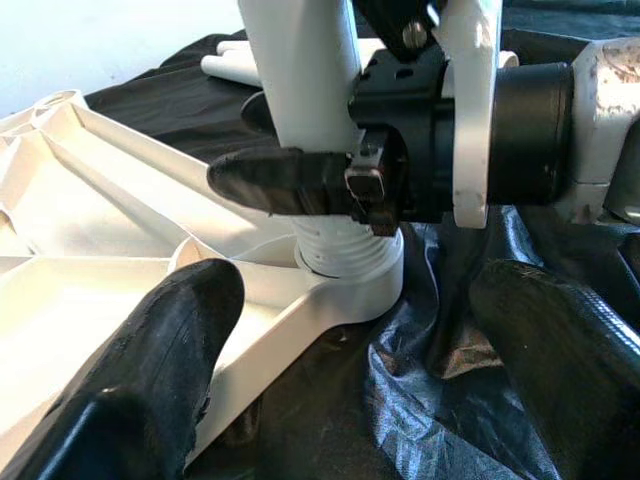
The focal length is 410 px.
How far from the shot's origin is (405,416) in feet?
0.506

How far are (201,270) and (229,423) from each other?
4.35 inches

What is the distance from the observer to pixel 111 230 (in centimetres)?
29.8

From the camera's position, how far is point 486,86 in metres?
0.107

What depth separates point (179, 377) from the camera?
0.068 metres

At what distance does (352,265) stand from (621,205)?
10.1 cm

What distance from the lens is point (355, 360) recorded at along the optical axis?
0.182 m

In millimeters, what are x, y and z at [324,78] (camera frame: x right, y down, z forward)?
(-1, -54, 134)

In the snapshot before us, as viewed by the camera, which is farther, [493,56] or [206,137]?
[206,137]

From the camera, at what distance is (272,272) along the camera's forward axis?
0.694 ft

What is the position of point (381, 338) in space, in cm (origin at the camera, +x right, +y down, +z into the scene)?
(2.5, 4.6, 18.9)

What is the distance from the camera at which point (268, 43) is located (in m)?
0.132

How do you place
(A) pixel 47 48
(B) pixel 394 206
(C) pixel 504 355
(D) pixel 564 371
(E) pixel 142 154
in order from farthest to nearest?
1. (A) pixel 47 48
2. (E) pixel 142 154
3. (B) pixel 394 206
4. (C) pixel 504 355
5. (D) pixel 564 371

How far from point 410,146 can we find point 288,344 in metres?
0.105

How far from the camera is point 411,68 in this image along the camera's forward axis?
0.123 meters

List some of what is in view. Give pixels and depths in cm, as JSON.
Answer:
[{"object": "leg", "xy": [300, 70], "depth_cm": 13.3}]

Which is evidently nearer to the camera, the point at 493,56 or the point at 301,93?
the point at 493,56

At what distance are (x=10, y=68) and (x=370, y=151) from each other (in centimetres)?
65.5
